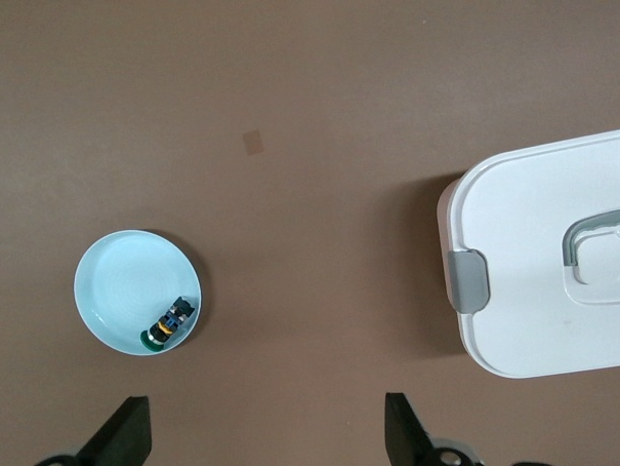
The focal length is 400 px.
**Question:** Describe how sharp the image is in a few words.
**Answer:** Mostly sharp, slightly soft.

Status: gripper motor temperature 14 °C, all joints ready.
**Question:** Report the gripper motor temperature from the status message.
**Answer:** The gripper motor temperature is 14 °C.

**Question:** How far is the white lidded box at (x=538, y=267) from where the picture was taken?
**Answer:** 0.390 m or so.

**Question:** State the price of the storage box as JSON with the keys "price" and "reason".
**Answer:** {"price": null, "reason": "The photo doesn't show what the box cost."}

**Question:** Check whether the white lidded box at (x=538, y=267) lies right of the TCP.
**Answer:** Yes

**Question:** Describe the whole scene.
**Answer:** A light blue plate holding a small toy-like object sits on a plain brown surface. To the right is a box with a white lid, a grey latch and a grey handle, partly out of frame. Two dark gripper fingers show at the bottom edge.

